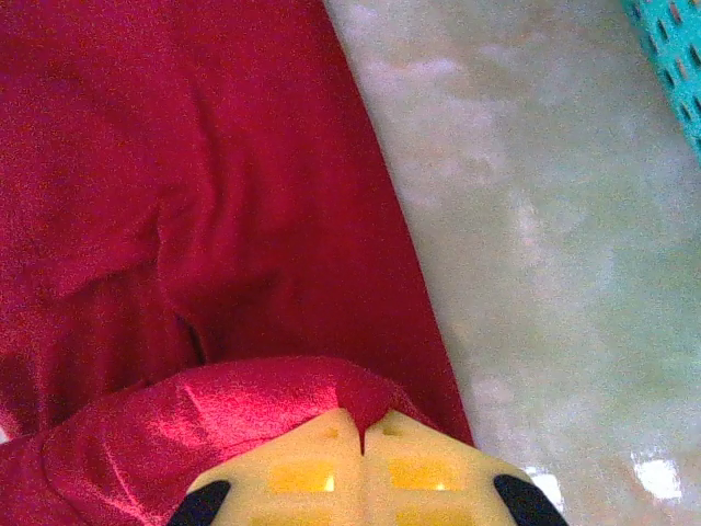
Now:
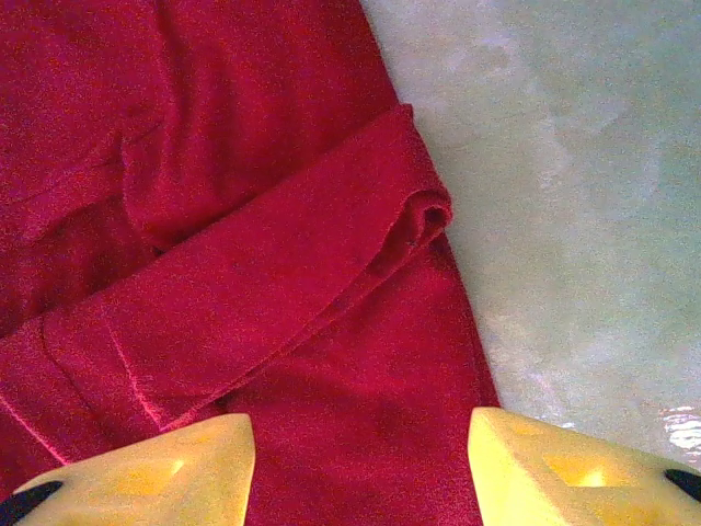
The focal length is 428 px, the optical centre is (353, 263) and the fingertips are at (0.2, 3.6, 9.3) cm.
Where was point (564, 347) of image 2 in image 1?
[539, 411]
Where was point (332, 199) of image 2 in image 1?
[343, 276]
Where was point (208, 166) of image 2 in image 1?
[236, 243]
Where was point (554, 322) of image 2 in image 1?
[530, 389]
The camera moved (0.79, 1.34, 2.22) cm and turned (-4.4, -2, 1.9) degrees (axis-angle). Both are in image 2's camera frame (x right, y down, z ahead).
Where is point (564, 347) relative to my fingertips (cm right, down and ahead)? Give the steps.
Same point in image 1: (539, 411)
Lens distortion: small
With the camera's turn undone = (539, 411) rotated by (4.4, 2, -1.9) degrees = (557, 371)
Parallax in y = 371 - 347 = 24 px
Pixels from centre = 371 - 263 = 108 px
Depth = (focal length * move down - pixels from centre * move ahead) / parallax = (428 * 1.34 - 108 * 2.22) / 24 = (573.52 - 239.76) / 24 = 333.76 / 24 = 13.9 cm
Right of the camera = (x - centre x) * depth / focal length = (564 - 353) * 13.9 / 428 = 6.9 cm
Down from the camera = (y - centre y) * depth / focal length = (347 - 263) * 13.9 / 428 = 2.7 cm
From the fingertips = (right, down, depth) - fingertips = (6.9, 2.7, 13.9) - (0.2, 3.6, 9.3) = (6.7, -0.9, 4.6) cm
Would closing now pinch that exact spot? no
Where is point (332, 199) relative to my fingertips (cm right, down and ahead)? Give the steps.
Same point in image 1: (343, 276)
Lens distortion: small
With the camera's turn undone = (343, 276) rotated by (4.4, 2, -1.9) degrees = (358, 243)
Parallax in y = 243 - 199 = 44 px
Pixels from centre = 243 - 263 = -20 px
Depth = (focal length * move down - pixels from centre * move ahead) / parallax = (428 * 1.34 - (-20) * 2.22) / 44 = (573.52 - (-44.4)) / 44 = 617.92 / 44 = 14.0 cm
Right of the camera = (x - centre x) * depth / focal length = (332 - 353) * 14.0 / 428 = -0.7 cm
Down from the camera = (y - centre y) * depth / focal length = (199 - 263) * 14.0 / 428 = -2.1 cm
From the fingertips = (right, down, depth) - fingertips = (-0.7, -2.1, 14.0) - (0.2, 3.6, 9.3) = (-0.9, -5.7, 4.7) cm
Would closing now pinch that exact spot? no
